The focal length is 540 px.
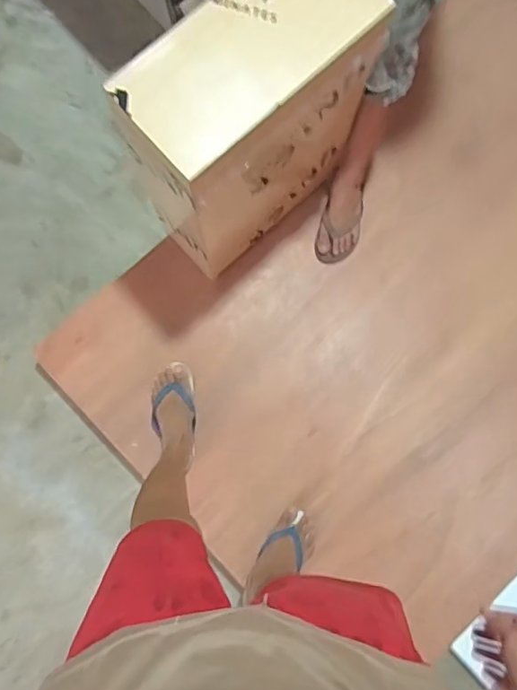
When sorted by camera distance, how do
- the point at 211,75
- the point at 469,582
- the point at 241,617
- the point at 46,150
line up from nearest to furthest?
1. the point at 241,617
2. the point at 211,75
3. the point at 469,582
4. the point at 46,150

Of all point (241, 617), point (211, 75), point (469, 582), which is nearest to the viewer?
point (241, 617)

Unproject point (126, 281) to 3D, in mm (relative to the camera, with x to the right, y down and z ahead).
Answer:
(-323, -155, 1345)

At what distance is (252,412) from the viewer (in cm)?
137.0

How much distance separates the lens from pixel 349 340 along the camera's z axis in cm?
138.3

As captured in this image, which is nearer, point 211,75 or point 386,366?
point 211,75

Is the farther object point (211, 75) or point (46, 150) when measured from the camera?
point (46, 150)

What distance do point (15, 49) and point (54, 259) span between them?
0.629 meters

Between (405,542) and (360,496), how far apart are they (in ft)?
0.519

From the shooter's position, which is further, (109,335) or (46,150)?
(46,150)

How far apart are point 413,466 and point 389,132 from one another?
85.7 cm

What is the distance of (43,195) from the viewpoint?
1554 mm

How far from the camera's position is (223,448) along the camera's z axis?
4.418 feet

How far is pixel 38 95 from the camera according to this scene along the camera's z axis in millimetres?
1588

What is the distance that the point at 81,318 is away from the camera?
1.330 m

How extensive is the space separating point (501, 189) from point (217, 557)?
3.957 ft

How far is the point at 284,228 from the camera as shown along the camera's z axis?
1410mm

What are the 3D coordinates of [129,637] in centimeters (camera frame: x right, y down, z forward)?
(-11.9, 27.2, 49.6)

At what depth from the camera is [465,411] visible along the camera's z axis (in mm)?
1379

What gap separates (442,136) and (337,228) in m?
0.383

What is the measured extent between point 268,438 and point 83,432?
1.612 ft

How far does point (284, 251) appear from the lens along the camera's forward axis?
139.9 cm

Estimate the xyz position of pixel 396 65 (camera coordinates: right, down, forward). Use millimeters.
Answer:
(261, -525, 1037)
